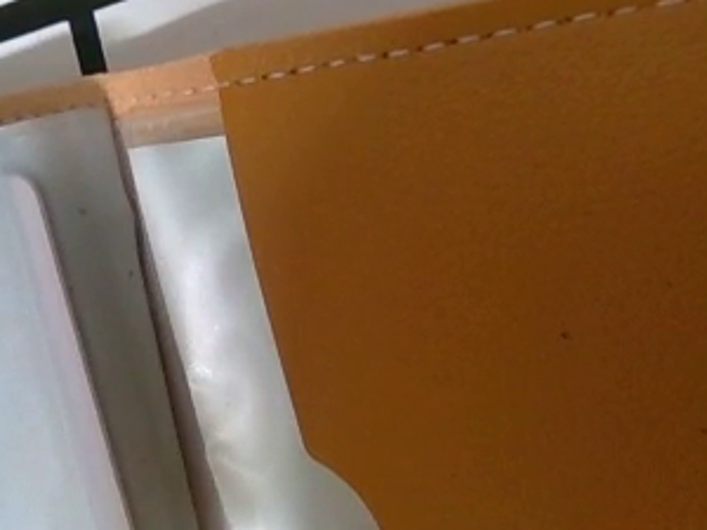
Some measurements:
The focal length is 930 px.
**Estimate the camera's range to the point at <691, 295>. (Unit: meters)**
0.073 m.

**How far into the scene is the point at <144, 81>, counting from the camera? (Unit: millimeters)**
98 mm.

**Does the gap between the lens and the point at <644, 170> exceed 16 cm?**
Nope.

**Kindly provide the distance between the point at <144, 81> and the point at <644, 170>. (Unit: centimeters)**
5.2 cm.

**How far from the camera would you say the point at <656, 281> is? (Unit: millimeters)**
74 mm.

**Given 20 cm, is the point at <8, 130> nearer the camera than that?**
Yep.

